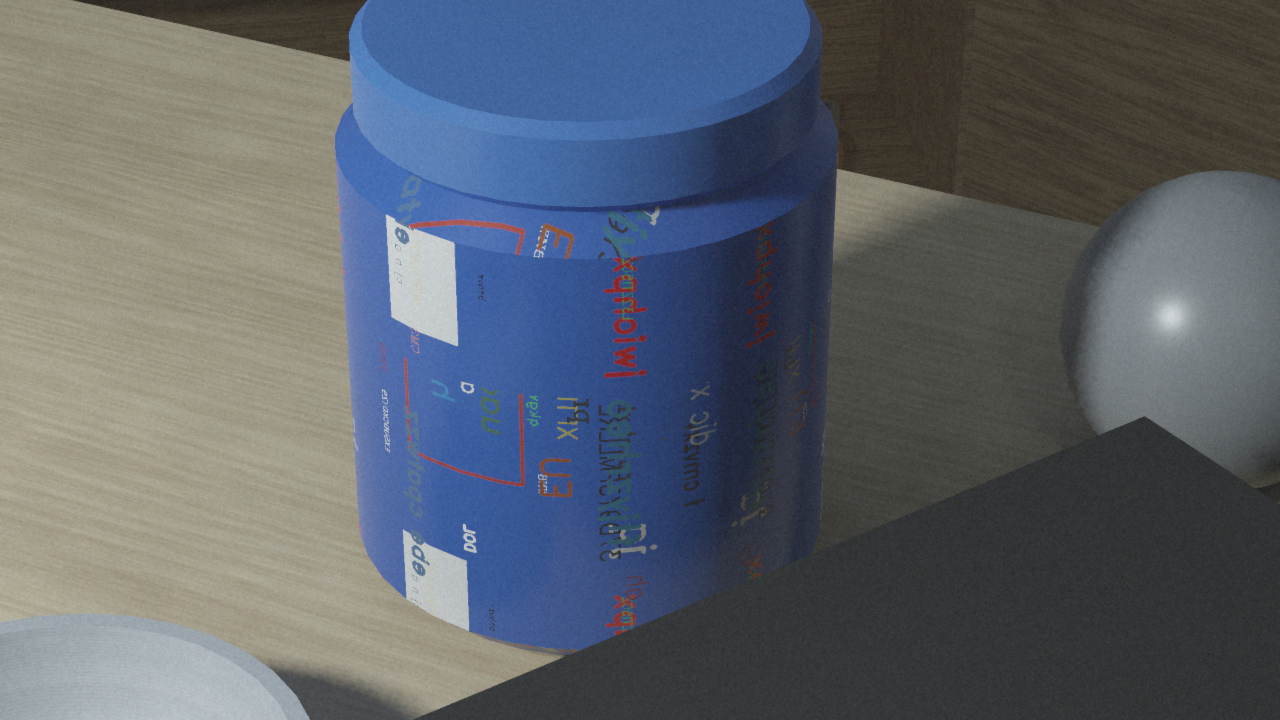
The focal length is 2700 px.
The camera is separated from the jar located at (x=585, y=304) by 40.4 centimetres.
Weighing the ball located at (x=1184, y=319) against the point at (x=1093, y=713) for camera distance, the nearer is the point at (x=1093, y=713).
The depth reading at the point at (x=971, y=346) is 53.0 centimetres.
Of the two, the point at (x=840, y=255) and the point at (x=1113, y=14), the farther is the point at (x=1113, y=14).
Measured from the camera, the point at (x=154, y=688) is 41.6 centimetres away.
